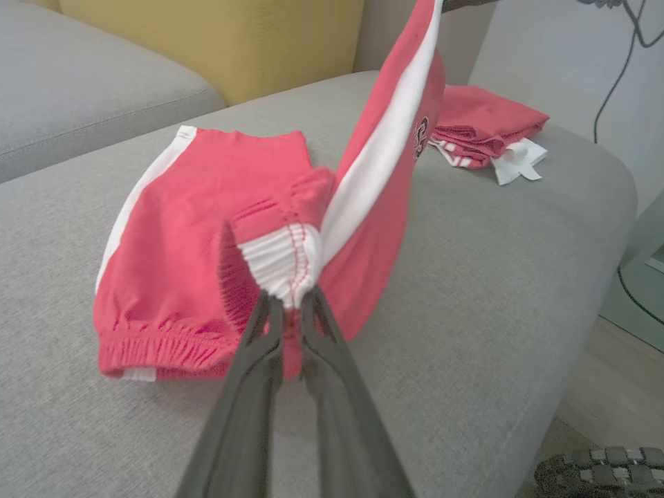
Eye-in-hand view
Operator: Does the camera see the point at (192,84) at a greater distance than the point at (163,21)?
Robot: No.
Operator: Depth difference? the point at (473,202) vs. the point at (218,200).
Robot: The gap is 3.3 in.
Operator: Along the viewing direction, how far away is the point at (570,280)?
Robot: 12.8 in from the camera.
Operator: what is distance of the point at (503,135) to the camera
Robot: Maybe 17.0 in.
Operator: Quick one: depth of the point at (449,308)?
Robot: Roughly 10.4 in.
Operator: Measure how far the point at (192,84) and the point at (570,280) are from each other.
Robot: Close to 25.8 in.
